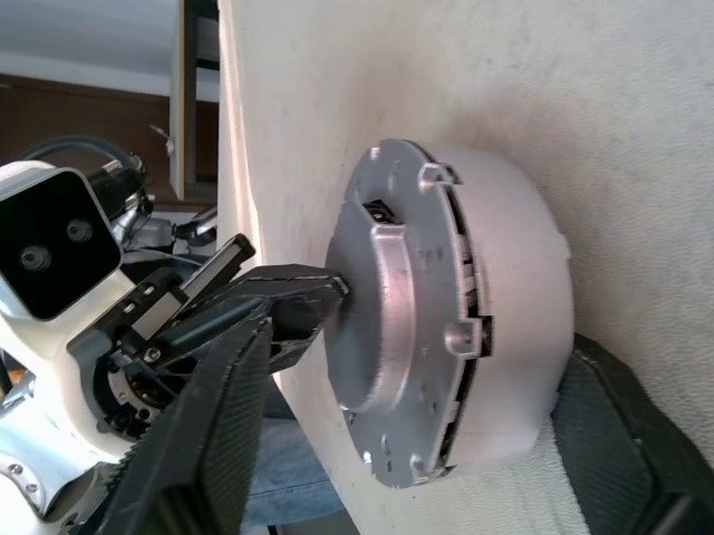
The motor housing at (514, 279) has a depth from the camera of 0.078 m.
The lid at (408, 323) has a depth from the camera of 0.094 m.
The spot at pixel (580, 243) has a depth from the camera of 0.092 m.
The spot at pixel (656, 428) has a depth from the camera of 0.067 m.
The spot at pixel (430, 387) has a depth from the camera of 0.086 m.
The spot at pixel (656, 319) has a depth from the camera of 0.080 m.
